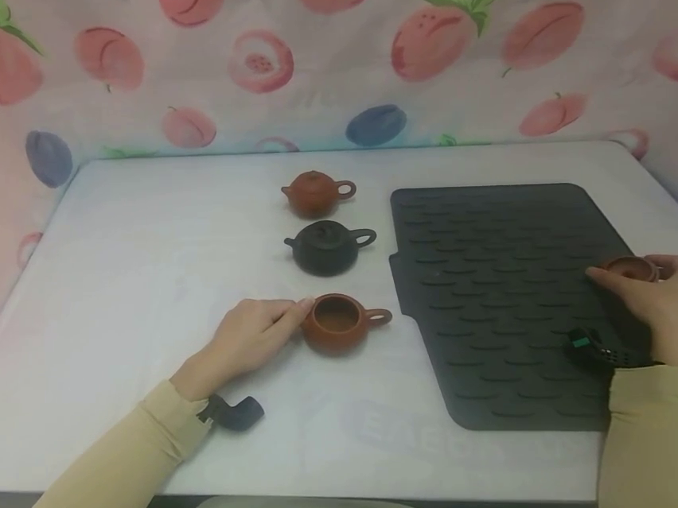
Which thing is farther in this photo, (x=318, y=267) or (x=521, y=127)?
(x=521, y=127)

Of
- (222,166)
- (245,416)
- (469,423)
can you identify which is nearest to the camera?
(245,416)

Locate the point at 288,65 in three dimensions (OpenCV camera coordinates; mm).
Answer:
(-75, -307, 561)

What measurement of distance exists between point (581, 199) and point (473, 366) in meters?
0.369

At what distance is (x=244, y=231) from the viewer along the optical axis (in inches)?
23.18

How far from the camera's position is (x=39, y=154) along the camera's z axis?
0.555 metres

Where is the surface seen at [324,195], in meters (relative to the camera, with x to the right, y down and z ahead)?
(-0.024, -0.101, 0.605)

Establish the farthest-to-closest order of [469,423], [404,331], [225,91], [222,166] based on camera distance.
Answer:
1. [222,166]
2. [225,91]
3. [404,331]
4. [469,423]

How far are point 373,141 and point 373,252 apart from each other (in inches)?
10.85

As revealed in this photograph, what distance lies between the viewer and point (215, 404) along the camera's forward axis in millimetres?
378

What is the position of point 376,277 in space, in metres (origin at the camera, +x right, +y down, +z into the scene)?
(0.051, 0.037, 0.550)

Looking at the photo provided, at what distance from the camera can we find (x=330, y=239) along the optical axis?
525 mm

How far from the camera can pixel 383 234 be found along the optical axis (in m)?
0.605

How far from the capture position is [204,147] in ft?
2.261

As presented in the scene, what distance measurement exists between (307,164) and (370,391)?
463mm

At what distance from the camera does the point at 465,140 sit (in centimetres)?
75.2

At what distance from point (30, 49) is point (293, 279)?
51.8cm

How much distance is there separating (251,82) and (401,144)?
309 millimetres

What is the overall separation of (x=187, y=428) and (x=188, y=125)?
532mm

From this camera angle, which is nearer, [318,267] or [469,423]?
[469,423]

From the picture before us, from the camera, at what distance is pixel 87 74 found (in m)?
0.525

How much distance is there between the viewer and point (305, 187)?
596 millimetres
